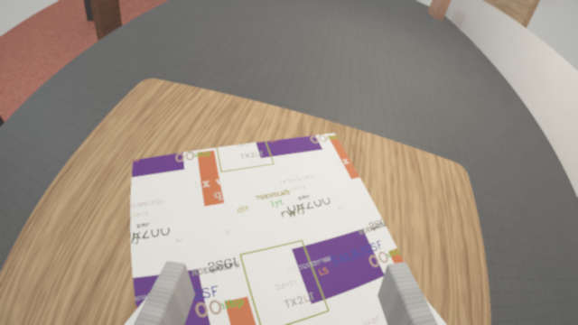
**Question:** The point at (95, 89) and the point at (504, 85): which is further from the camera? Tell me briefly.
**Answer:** The point at (504, 85) is further away.

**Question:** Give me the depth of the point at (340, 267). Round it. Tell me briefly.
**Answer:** Approximately 19 centimeters.

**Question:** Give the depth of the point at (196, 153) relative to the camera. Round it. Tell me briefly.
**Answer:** The depth is 23 centimeters.

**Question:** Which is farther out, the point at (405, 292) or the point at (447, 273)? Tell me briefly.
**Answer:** The point at (447, 273) is the more distant one.

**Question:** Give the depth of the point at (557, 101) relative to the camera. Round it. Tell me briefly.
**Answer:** The point at (557, 101) sits about 42 centimeters away.

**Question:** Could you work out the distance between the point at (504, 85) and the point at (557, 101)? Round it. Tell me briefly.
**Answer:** Around 20 centimeters.

